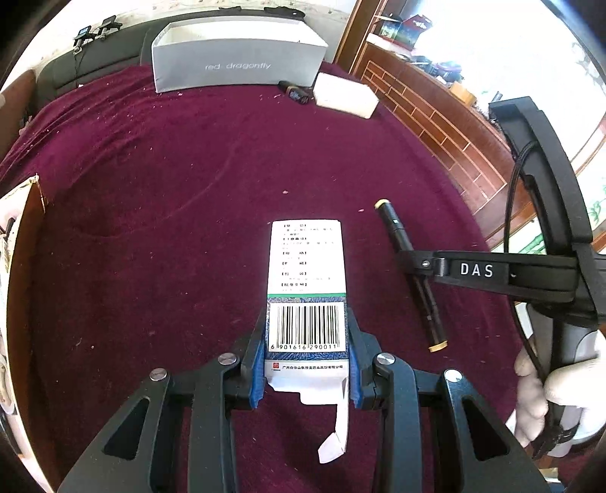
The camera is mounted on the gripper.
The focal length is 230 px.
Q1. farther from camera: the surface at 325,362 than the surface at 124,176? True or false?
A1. False.

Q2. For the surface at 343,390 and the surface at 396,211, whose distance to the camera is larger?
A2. The surface at 396,211 is deeper.

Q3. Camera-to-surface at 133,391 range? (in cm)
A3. Depth: 11.1 cm.

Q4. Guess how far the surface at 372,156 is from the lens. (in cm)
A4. 30.4 cm from the camera.

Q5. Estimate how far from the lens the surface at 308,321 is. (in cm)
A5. 9.9 cm, roughly.

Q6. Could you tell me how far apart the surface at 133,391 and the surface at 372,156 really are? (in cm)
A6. approx 37.8 cm

